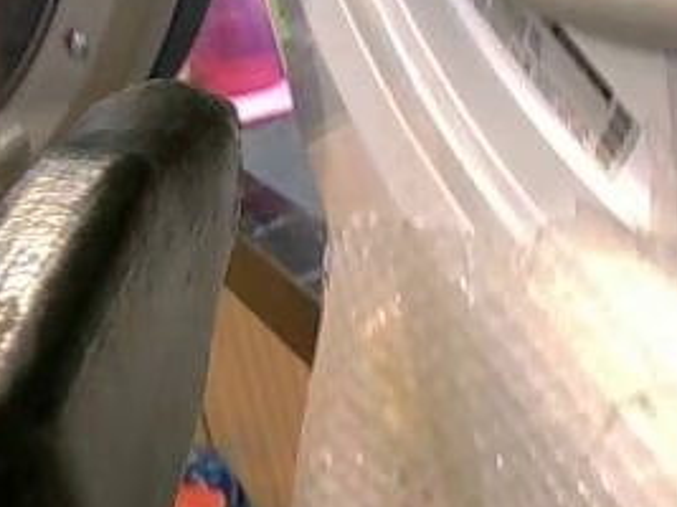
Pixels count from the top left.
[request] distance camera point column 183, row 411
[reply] Approximately 8.4 cm.
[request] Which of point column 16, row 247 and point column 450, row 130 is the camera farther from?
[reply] The more distant is point column 450, row 130.
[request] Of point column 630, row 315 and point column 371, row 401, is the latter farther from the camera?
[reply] yes
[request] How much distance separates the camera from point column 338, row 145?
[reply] Somewhere near 29.7 cm.
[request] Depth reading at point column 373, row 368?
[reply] Point column 373, row 368 sits about 28.3 cm away.
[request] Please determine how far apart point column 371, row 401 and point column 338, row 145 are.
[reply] I get 7.3 cm.
